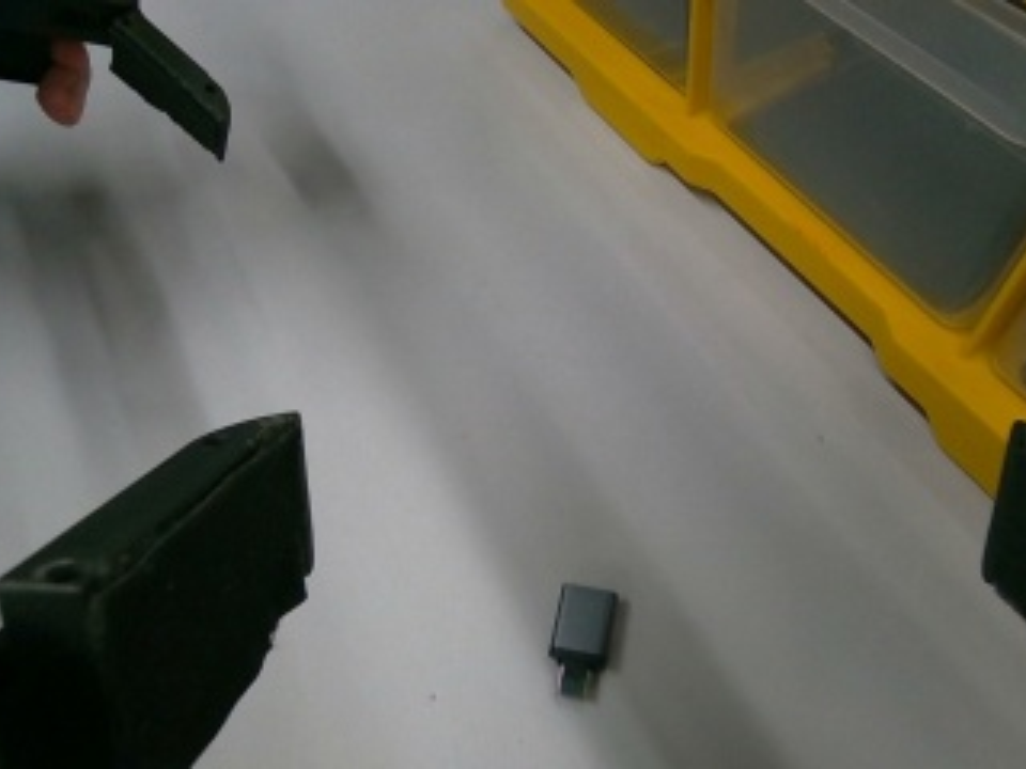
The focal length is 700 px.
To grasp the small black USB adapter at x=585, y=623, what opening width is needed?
I'd estimate 1.4 centimeters.
